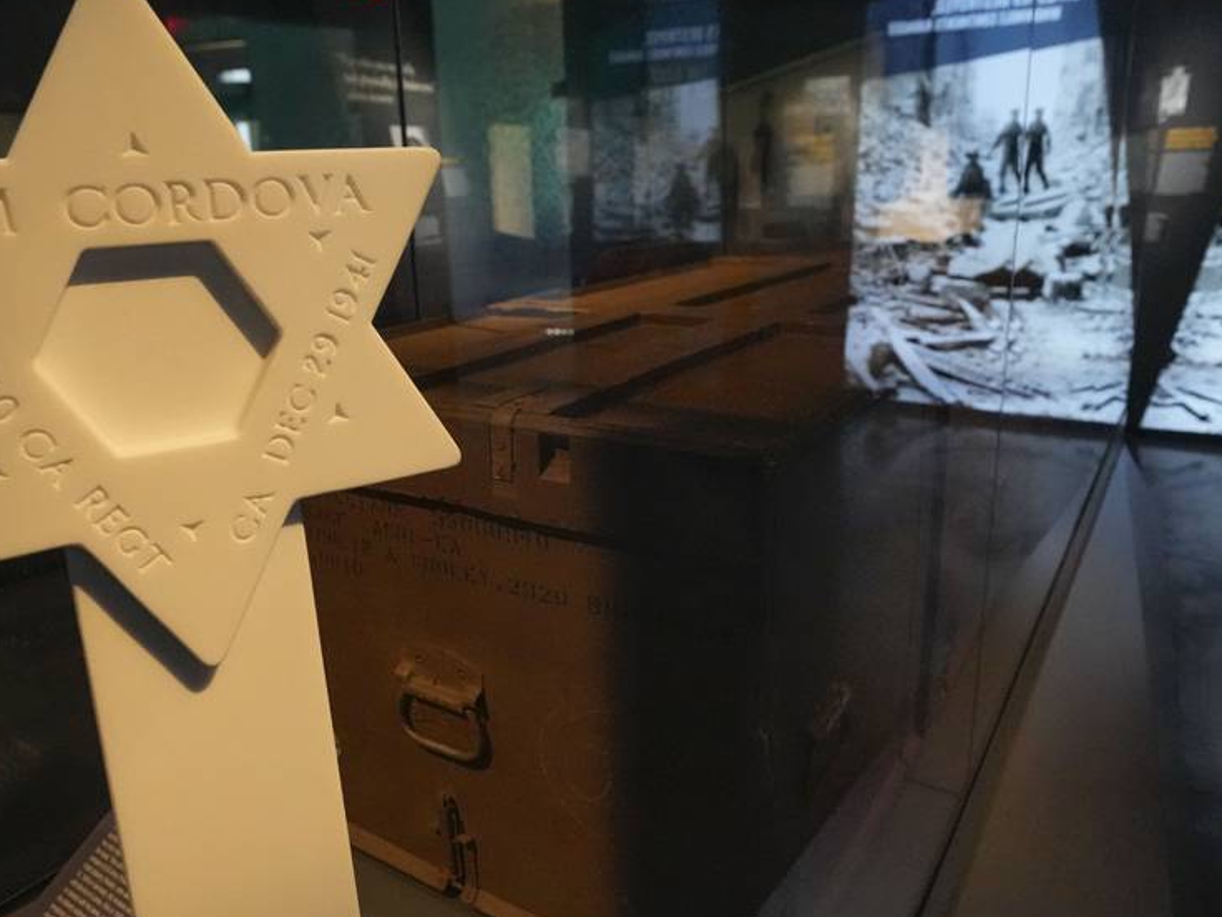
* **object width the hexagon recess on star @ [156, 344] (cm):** 13
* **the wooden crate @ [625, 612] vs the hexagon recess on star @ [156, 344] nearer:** hexagon recess on star
